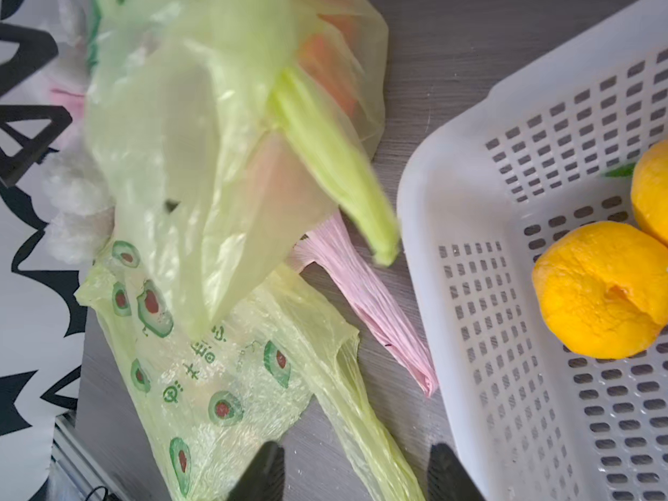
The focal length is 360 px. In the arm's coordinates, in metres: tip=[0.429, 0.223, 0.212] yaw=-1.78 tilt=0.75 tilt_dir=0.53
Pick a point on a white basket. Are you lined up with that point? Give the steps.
White basket: at (633, 469)
Where the gripper would land if lowered straight down: (476, 376)
Gap right in the image ≈ 0.068 m
Gap up in the image ≈ -0.062 m
Image right, in the arm's axes = (cos(yaw), sin(yaw)) = (cos(-1.78), sin(-1.78)) = (-0.208, -0.978)
Image up, in the arm's axes = (-sin(yaw), cos(yaw)) = (0.978, -0.208)
Move = gap right × image right + gap up × image up = 0.068 × (-0.208, -0.978) + (-0.062) × (0.978, -0.208) = (-0.075, -0.054) m
Goal = tip + move = (0.429, 0.223) + (-0.075, -0.054) = (0.354, 0.169) m
Length of the move = √((-0.075)² + (-0.054)²) = 0.092 m
Lined up (within 0.02 m)? 0.092 ≥ 0.02, so no
